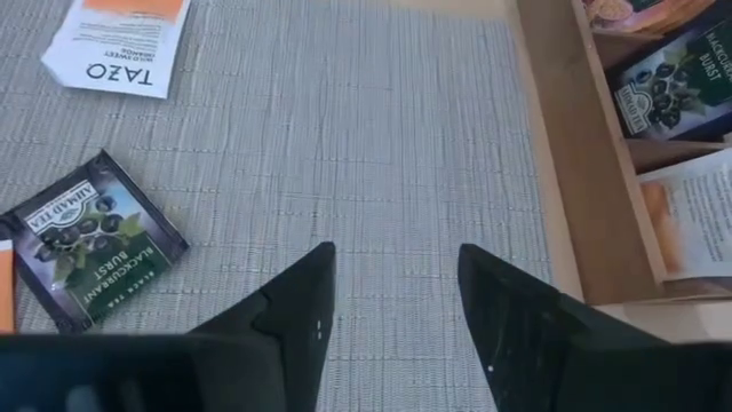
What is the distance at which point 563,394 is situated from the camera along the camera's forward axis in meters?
0.062

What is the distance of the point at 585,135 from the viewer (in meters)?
0.220

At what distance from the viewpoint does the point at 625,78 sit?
0.784 feet

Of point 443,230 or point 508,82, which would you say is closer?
point 443,230

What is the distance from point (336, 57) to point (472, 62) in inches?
3.79

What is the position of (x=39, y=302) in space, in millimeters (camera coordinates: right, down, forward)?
(-147, 43, 167)

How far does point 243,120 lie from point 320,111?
0.153 feet

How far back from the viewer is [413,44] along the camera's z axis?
26.1 centimetres

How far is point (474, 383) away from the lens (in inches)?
7.31

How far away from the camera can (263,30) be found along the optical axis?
0.809 ft

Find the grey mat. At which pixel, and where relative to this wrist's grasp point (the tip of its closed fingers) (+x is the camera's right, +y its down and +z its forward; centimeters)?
(378,126), offset (-0.3, -6.8, 12.3)

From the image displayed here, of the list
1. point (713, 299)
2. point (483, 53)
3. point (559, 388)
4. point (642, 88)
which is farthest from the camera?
point (483, 53)

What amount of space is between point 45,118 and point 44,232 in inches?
2.73

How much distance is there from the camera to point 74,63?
205mm

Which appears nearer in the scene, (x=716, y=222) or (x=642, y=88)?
(x=716, y=222)

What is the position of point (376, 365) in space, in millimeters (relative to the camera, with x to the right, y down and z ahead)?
(5, 78, 182)

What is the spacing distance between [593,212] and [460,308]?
9.5 centimetres

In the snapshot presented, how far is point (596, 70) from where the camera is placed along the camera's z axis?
0.215m
